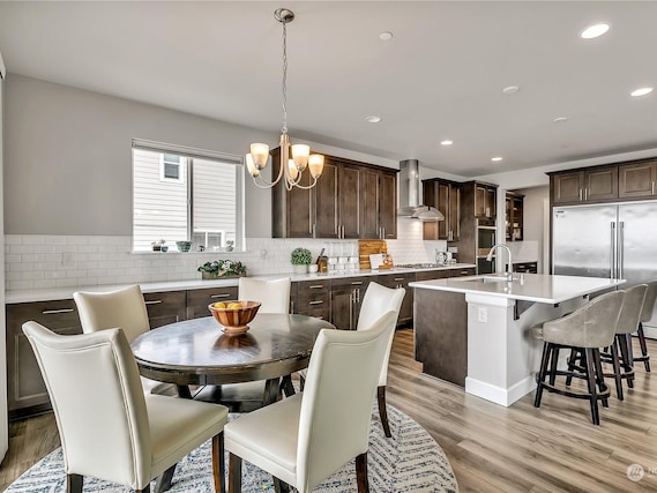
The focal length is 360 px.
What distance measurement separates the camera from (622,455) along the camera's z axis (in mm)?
2082

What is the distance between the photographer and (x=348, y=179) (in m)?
4.90

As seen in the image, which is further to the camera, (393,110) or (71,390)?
(393,110)

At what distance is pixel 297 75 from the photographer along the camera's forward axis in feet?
9.79

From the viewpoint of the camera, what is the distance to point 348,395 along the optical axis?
143 centimetres

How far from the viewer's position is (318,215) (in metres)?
4.62

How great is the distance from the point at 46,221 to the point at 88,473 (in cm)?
255

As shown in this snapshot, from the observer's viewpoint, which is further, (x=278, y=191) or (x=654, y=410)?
(x=278, y=191)

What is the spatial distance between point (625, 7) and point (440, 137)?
8.77 ft

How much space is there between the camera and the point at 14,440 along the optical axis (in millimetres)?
2424

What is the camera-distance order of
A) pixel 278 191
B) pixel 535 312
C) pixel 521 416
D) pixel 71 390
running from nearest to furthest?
pixel 71 390 < pixel 521 416 < pixel 535 312 < pixel 278 191

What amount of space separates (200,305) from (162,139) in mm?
1747

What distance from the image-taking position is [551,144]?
4.90 meters

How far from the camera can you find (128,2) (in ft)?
6.98

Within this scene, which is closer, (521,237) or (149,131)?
(149,131)

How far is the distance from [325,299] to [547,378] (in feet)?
7.87

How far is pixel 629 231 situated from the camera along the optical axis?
4.76 metres

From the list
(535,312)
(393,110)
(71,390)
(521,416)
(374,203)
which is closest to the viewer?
(71,390)

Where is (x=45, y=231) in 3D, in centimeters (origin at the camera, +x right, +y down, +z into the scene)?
(-241, -13, 319)

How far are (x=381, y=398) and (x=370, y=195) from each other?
130 inches

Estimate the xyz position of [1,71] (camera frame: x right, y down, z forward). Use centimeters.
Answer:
(-207, -111, 239)

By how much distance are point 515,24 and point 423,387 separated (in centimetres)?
281

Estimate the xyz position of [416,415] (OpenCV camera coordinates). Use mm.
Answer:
(649, 1241, 2639)
